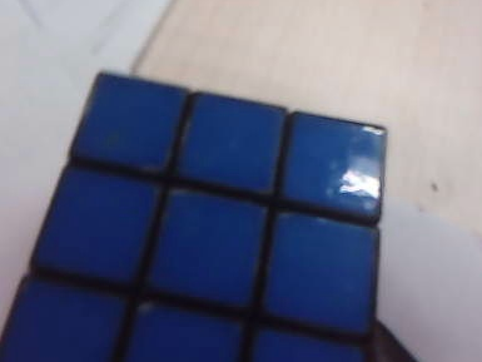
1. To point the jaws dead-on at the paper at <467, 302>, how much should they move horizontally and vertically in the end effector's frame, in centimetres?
right by 7 and down by 4
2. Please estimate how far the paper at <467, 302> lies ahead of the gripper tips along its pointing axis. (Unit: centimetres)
4
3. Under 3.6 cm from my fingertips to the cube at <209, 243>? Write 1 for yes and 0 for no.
1
